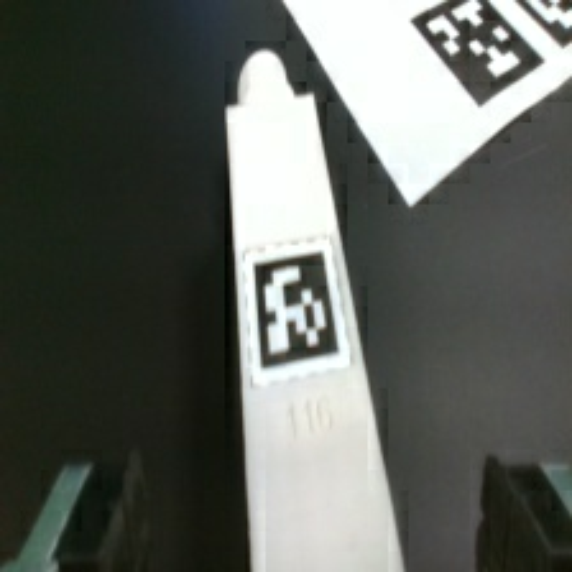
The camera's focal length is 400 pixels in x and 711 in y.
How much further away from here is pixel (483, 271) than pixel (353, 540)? 6.8 centimetres
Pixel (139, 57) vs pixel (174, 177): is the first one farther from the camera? Yep
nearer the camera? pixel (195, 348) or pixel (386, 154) Pixel (195, 348)
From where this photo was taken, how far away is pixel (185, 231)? 16.0 centimetres
